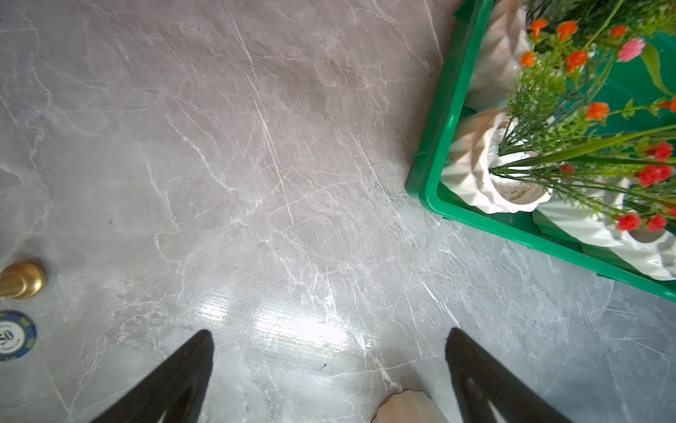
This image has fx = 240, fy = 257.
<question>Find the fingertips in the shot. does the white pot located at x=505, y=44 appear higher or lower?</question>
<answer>The white pot located at x=505, y=44 is higher in the shot.</answer>
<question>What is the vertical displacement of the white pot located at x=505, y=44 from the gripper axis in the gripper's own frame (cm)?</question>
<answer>It's 11.2 cm up.</answer>
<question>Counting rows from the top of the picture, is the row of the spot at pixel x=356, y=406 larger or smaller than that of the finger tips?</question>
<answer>The row number is larger for the spot at pixel x=356, y=406.</answer>
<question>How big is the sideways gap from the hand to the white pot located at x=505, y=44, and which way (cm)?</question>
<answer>Something like 14.7 cm to the right.</answer>
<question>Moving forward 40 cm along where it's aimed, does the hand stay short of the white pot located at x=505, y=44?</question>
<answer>no</answer>
